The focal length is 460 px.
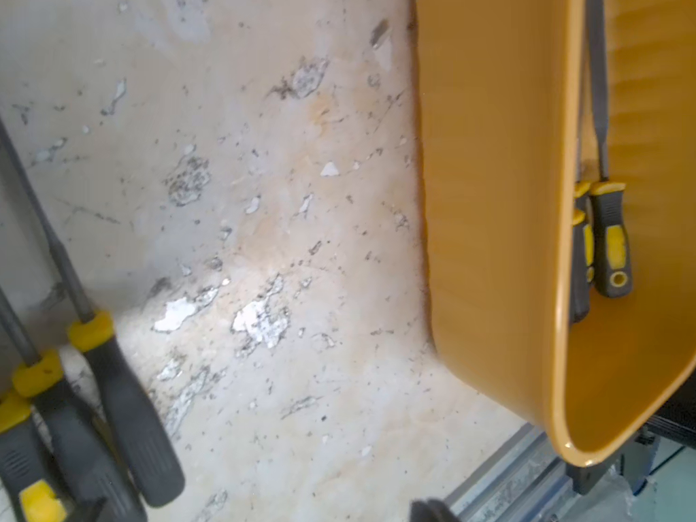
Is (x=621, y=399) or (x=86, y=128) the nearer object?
(x=86, y=128)

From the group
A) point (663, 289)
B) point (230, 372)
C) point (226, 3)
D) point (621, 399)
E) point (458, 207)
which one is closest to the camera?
point (226, 3)

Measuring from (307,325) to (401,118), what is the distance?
3.45 inches

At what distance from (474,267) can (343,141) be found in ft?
0.225

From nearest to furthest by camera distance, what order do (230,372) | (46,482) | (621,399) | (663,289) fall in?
(46,482)
(230,372)
(621,399)
(663,289)

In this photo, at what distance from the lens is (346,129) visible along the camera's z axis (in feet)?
0.576

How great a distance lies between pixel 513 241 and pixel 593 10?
6.11 inches

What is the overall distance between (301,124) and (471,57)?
0.202ft

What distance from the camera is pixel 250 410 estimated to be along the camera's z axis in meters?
0.170

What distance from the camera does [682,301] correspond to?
0.273 metres

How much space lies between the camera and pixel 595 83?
0.267 meters

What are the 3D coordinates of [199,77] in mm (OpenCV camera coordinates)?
(-46, -53, 135)

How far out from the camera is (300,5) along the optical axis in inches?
6.05

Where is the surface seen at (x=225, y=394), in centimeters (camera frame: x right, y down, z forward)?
(-4.5, 4.6, 16.1)

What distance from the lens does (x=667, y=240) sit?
0.275m

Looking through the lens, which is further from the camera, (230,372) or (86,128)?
(230,372)

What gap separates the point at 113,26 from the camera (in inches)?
4.59

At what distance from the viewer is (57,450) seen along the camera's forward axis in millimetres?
111

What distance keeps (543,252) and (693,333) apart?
158mm

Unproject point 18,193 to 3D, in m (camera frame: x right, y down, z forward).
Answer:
(-0.087, -0.017, 0.108)

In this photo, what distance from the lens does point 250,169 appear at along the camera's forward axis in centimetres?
15.2

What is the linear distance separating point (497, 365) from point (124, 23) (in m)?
0.172
